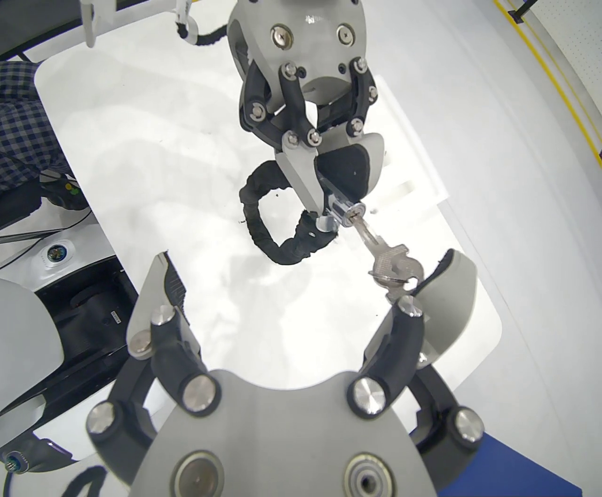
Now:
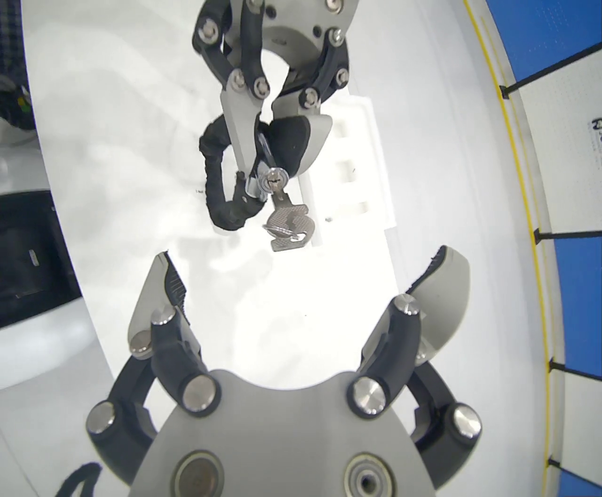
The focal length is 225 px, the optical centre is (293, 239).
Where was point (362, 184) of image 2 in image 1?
[399, 165]
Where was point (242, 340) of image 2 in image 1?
[320, 355]
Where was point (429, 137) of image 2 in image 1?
[452, 93]
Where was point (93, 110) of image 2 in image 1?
[135, 177]
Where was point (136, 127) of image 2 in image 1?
[174, 181]
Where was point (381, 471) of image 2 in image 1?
on the gripper
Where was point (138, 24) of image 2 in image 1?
[148, 89]
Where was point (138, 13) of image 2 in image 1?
[146, 79]
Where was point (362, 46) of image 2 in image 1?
hidden
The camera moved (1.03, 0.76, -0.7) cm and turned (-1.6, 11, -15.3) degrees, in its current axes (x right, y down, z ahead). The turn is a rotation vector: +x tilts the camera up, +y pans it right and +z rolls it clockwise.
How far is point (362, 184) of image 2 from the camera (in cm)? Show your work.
In image 1: (399, 165)
Lens distortion: small
Without the rotation = (399, 165) rotated by (1.6, -11, 15.3) degrees = (366, 187)
Shift in x = 366 - 362 = 4 px, too small to triangulate
Depth ≈ 48.8 cm
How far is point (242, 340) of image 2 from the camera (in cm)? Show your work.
In image 1: (320, 355)
Lens distortion: small
Without the rotation = (320, 355) rotated by (1.6, -11, 15.3) degrees = (246, 345)
Shift in y = 345 - 340 = 5 px, too small to triangulate
Depth ≈ 41.3 cm
